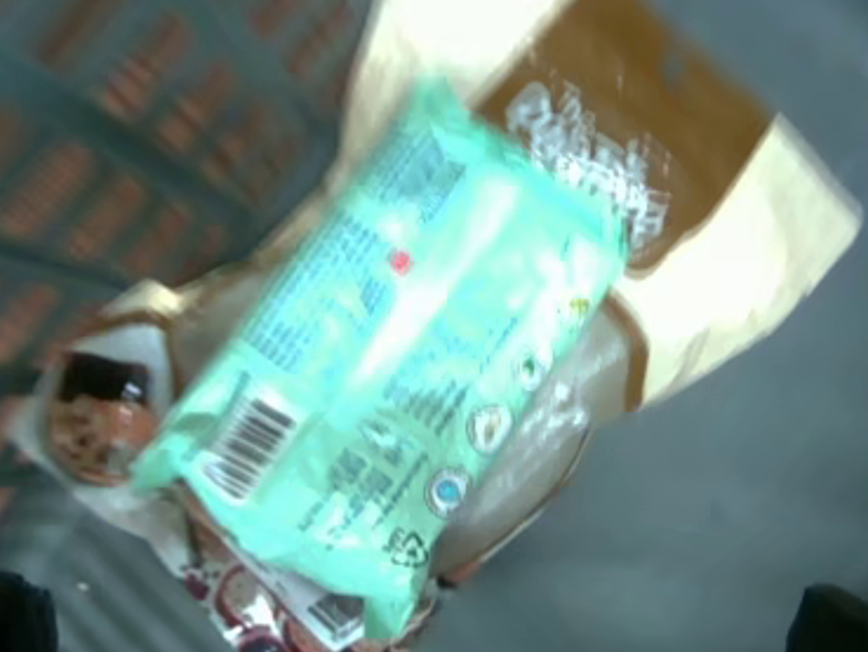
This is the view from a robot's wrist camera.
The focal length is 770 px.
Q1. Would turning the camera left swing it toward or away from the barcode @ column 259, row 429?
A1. toward

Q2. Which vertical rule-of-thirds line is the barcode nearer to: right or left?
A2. left

